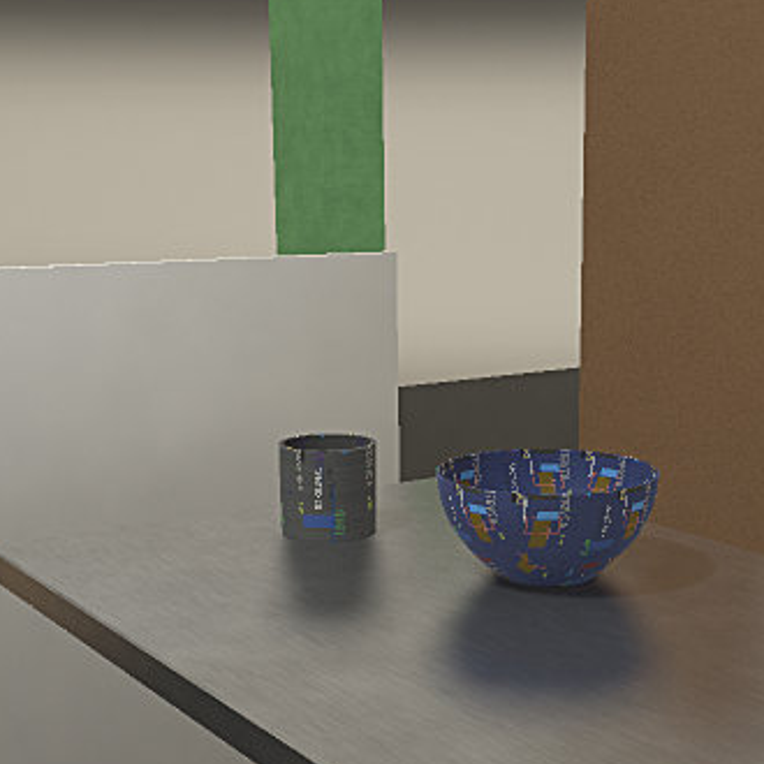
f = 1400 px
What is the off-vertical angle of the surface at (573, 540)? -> 26 degrees
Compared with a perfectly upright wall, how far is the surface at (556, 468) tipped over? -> 10 degrees
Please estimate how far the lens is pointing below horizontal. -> 8 degrees
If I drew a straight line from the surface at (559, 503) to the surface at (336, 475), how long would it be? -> 257 millimeters
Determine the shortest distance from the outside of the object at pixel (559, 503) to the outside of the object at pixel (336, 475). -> 100 millimeters
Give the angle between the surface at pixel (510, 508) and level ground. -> 83 degrees
